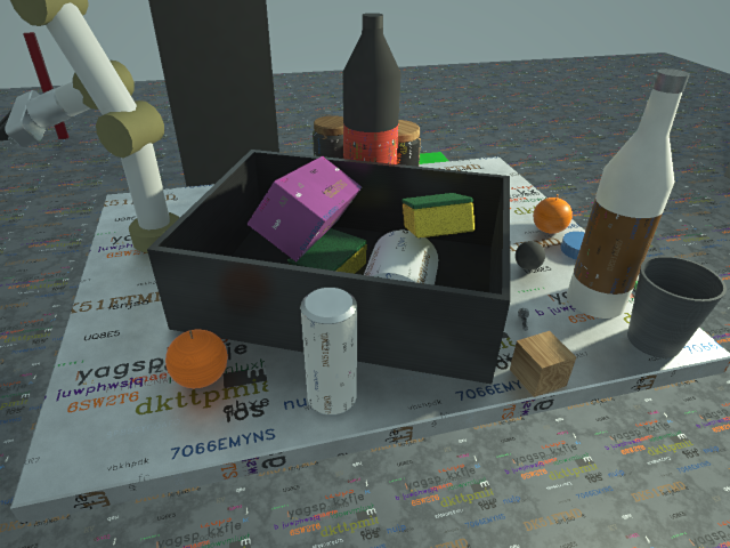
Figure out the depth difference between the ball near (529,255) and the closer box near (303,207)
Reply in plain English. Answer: The camera's distance to the ball near (529,255) is greater than its distance to the box near (303,207) by 13.0 cm.
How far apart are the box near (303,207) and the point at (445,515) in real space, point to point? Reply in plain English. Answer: Straight-line distance, the box near (303,207) to the point at (445,515): 108.5 cm.
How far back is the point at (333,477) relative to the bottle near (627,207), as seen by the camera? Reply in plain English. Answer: The depth of the point at (333,477) minus the depth of the bottle near (627,207) comes out to 87.0 cm.
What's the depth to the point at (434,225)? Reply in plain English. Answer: The camera sees the point at (434,225) at a depth of 62.4 cm.
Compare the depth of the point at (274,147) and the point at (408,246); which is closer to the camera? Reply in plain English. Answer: Weighing the point at (274,147) against the point at (408,246) for camera distance, the nearer is the point at (408,246).
